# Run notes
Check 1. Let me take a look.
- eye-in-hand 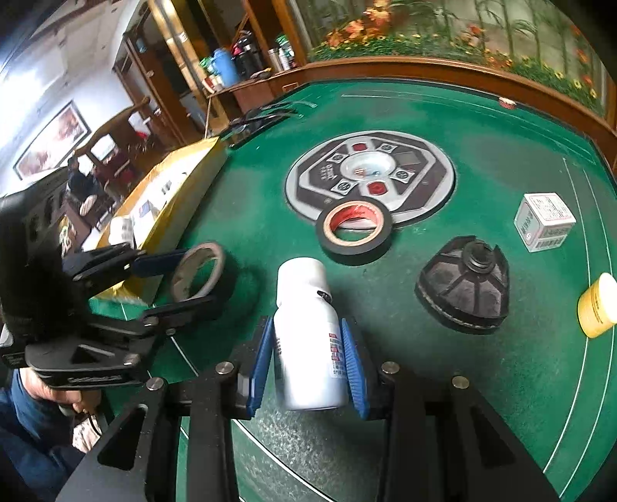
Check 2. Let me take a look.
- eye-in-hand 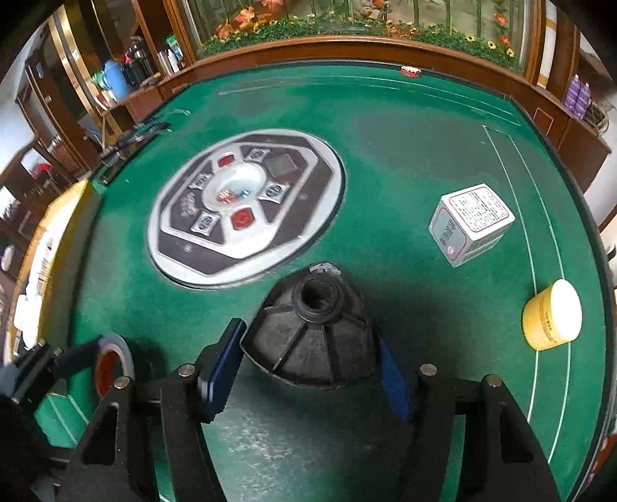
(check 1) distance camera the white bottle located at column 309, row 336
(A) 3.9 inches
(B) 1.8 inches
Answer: (A) 3.9 inches
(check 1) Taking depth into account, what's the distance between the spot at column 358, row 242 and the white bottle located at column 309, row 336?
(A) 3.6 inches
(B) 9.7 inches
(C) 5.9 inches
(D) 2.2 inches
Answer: (A) 3.6 inches
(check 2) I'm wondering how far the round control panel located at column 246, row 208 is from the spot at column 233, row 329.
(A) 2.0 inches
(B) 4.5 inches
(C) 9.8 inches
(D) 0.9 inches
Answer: (B) 4.5 inches
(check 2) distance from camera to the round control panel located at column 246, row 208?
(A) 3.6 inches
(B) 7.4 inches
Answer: (B) 7.4 inches
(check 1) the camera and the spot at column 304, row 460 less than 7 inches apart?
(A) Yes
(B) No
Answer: (A) Yes
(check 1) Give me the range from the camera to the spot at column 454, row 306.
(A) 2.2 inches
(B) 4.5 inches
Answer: (B) 4.5 inches
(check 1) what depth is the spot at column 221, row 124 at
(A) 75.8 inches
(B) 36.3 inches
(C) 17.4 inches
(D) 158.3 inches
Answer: (A) 75.8 inches
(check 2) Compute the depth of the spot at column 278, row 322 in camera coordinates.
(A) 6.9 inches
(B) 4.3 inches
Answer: (B) 4.3 inches
